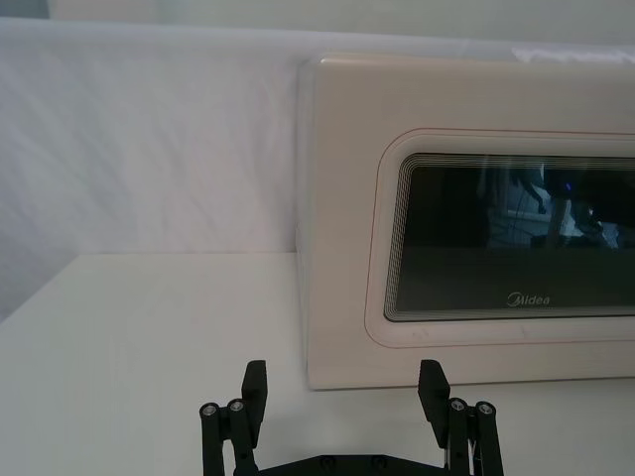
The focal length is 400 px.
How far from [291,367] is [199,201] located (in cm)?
28.7

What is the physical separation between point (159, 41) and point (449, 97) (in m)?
0.38

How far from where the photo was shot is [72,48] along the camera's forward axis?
0.45 metres

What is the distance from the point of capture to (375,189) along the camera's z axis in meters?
0.24

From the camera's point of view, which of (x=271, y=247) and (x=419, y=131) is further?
(x=271, y=247)

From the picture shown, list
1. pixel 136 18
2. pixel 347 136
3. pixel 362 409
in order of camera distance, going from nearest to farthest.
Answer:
pixel 347 136
pixel 362 409
pixel 136 18

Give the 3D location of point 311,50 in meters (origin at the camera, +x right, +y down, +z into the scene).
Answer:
(-0.012, -0.228, 0.475)

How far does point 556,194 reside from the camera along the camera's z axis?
263 millimetres

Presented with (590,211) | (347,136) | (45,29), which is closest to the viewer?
(347,136)

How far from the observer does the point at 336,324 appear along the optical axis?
28.2cm

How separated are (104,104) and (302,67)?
24.5 centimetres

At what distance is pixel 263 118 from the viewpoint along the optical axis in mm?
505

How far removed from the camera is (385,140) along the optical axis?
0.23 metres

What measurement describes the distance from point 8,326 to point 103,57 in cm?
31.3

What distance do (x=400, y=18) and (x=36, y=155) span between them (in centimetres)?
53.6

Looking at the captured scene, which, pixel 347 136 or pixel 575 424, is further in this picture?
pixel 575 424

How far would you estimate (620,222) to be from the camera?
27.6 centimetres

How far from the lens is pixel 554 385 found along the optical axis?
330 mm

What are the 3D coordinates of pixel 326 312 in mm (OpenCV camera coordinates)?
(4, 53, 277)

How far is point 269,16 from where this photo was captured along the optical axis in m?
0.57

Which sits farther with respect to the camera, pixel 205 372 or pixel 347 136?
pixel 205 372

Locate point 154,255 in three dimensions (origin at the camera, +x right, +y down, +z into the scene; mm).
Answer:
(-230, 24, 542)
